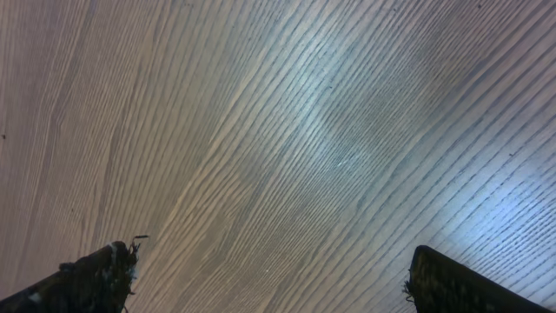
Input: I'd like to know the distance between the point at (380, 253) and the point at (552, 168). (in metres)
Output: Roughly 0.159 m
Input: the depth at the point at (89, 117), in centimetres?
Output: Roughly 36.8 cm
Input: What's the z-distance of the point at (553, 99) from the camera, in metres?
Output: Roughly 0.212 m
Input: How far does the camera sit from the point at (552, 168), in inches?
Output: Roughly 8.8 in
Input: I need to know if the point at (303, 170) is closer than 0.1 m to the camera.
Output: No
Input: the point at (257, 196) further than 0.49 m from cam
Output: No
